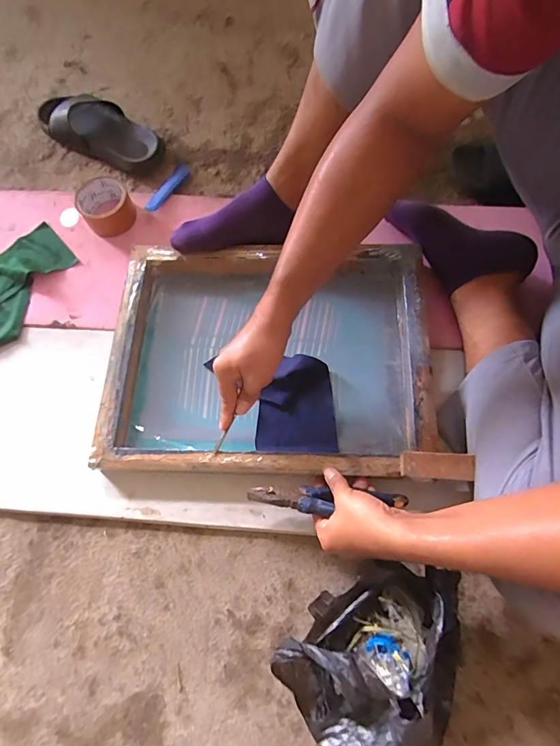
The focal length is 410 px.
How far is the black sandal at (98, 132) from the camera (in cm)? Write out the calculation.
Edges: (40, 107), (157, 150)
Physical size ≈ 24.0 cm
Size in pixels = √((157 − 40)² + (150 − 107)²) = 125 px
Distance from the camera = focal length × physical size / size in pixels = 410 × 24.0 / 125 = 78.7 cm
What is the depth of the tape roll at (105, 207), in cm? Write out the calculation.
Edges: (90, 181), (123, 234)
Physical size ≈ 10.8 cm
Size in pixels = √((123 − 90)² + (234 − 181)²) = 62 px
Distance from the camera = focal length × physical size / size in pixels = 410 × 10.8 / 62 = 71.4 cm
